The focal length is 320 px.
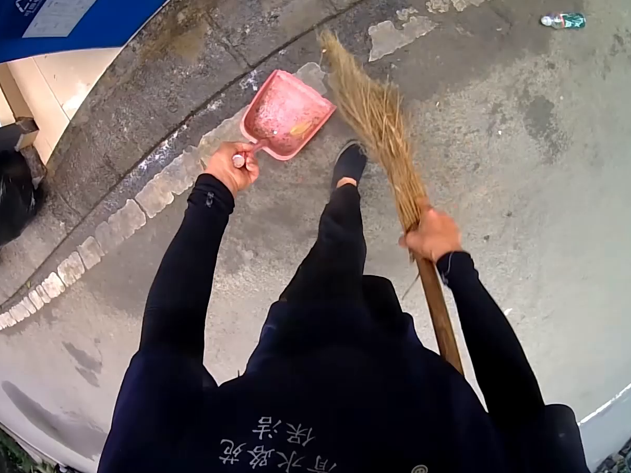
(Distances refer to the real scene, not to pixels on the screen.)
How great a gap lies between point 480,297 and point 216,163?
0.44 meters

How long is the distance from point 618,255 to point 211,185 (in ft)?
7.85

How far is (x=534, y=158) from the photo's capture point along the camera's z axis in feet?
3.66

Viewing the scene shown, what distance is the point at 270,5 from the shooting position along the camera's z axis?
0.90m

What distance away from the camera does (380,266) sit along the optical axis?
1334 mm

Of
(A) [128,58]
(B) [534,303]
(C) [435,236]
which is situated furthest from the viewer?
(B) [534,303]

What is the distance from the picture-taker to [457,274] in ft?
1.40

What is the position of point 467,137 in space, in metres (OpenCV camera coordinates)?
(0.579, -0.389, 1.097)

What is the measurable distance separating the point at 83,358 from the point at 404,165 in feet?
9.02

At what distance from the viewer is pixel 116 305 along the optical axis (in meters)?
1.62

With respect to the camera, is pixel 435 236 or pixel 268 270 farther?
pixel 268 270

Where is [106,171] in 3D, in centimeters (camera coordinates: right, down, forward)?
(-95.6, -30.0, 120.9)

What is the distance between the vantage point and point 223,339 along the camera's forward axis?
1624 millimetres

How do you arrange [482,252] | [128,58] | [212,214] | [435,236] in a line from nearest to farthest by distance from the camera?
[212,214] < [435,236] < [128,58] < [482,252]

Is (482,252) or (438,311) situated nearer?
(438,311)

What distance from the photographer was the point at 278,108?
1103 millimetres

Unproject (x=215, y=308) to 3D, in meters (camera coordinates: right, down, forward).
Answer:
(-0.506, 0.354, 1.532)

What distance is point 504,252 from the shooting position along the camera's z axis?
129.7 centimetres

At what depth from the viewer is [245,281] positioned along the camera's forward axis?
1.44 meters

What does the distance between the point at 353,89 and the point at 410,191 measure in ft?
1.62

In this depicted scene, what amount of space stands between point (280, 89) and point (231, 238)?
0.65 m

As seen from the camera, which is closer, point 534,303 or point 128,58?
point 128,58

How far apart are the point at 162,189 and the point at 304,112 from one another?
0.70 meters
